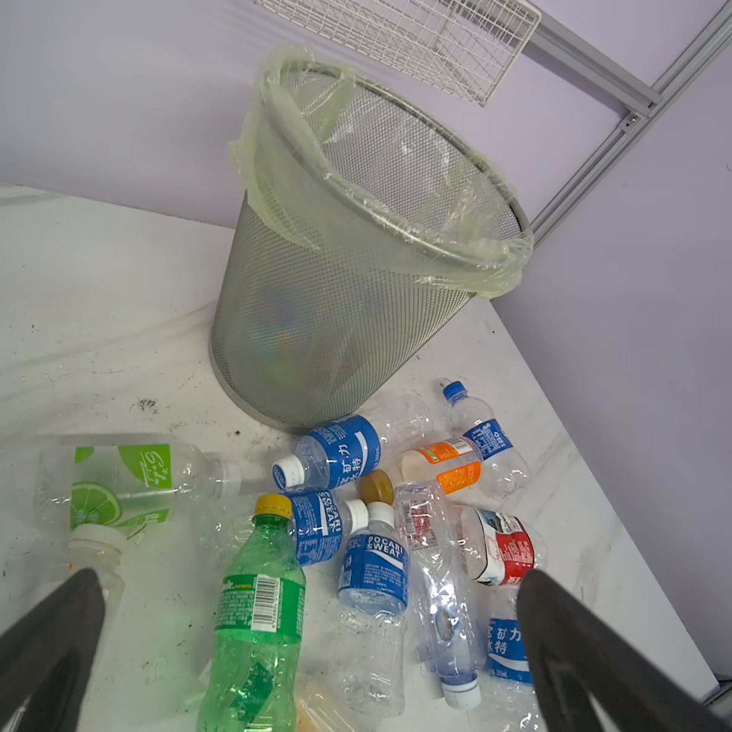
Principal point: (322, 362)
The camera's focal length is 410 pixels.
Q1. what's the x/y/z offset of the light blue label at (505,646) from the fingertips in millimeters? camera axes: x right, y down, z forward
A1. 186, 210, 304

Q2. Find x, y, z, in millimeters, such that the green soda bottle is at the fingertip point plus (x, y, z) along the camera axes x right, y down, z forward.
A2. -39, 145, 159

